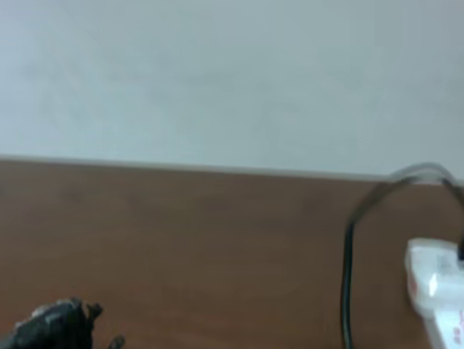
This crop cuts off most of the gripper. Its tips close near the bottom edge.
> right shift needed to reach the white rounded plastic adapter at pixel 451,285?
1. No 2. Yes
2
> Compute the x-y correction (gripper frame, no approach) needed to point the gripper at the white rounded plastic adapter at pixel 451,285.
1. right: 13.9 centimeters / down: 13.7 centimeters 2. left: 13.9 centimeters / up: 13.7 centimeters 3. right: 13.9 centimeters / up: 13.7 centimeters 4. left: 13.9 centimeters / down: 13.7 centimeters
1
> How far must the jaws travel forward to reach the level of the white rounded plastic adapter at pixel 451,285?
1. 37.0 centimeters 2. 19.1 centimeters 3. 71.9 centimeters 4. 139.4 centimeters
2
